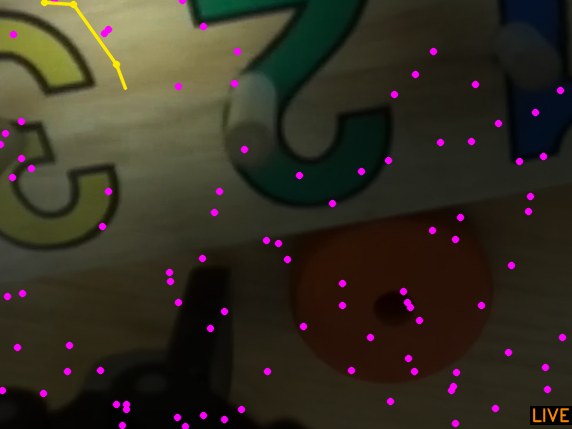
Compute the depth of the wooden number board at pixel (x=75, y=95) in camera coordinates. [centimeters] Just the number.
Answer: 13.6
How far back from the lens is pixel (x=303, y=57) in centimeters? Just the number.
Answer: 13.3
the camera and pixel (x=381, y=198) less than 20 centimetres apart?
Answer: Yes
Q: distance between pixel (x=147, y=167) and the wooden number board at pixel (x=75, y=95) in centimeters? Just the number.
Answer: 1.7
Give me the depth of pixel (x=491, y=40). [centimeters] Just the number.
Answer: 13.1
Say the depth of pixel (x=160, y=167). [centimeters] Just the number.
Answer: 14.2
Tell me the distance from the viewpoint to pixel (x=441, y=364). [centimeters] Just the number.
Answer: 15.7
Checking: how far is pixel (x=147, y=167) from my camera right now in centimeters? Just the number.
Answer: 14.2
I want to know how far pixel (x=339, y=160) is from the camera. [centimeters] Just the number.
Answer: 14.1
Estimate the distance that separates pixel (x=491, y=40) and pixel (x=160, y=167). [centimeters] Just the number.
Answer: 5.7
